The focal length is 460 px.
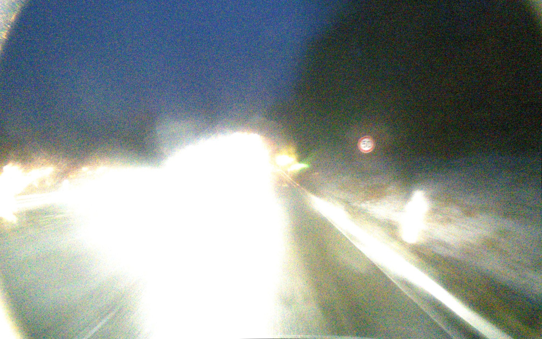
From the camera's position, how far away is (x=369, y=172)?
22.9 meters

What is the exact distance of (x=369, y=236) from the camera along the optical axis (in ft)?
31.3

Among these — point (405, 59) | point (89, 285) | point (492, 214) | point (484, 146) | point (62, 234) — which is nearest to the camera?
point (89, 285)

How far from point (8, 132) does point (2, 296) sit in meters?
7.23

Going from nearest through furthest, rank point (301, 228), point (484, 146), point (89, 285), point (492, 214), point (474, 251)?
1. point (89, 285)
2. point (474, 251)
3. point (492, 214)
4. point (301, 228)
5. point (484, 146)

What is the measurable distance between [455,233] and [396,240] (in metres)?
1.12

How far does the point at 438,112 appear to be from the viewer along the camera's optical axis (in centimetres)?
1722

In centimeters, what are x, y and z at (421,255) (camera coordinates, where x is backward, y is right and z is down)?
(-768, 246, 142)

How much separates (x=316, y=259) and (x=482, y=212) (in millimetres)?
3898

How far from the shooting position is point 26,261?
23.7ft

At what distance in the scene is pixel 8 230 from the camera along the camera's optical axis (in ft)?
33.7

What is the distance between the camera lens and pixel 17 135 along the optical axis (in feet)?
37.7

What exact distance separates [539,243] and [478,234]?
163 centimetres

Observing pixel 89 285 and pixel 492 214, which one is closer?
pixel 89 285

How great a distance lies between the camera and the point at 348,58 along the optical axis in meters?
16.9

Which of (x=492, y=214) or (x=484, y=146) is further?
(x=484, y=146)

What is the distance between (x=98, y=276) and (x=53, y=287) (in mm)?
716

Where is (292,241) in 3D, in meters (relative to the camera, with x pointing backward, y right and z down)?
(-9.18, 0.34, 1.44)

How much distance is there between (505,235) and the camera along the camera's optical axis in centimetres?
742

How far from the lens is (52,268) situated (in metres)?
6.77

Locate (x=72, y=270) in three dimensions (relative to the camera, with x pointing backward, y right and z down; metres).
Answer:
(-6.67, -2.96, 1.44)

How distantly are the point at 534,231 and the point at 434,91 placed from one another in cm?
1139

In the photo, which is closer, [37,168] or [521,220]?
[521,220]
